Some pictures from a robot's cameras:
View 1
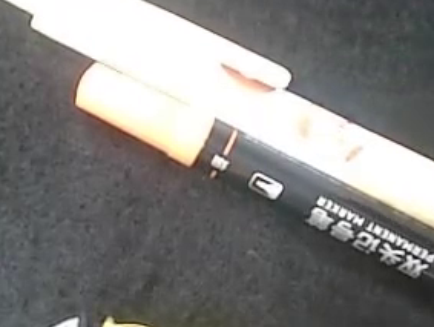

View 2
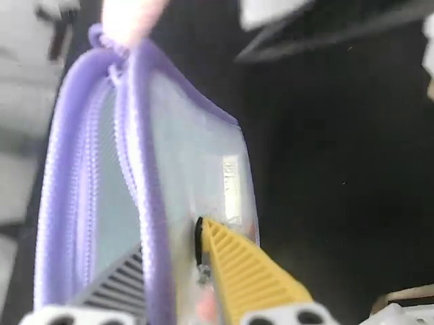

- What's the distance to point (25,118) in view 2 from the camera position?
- 630 mm.
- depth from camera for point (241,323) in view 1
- 147 mm.
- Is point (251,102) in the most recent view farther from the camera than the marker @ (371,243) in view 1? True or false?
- True.
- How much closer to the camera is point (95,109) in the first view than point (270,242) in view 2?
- 165 mm.
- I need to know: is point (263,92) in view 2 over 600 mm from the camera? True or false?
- False.
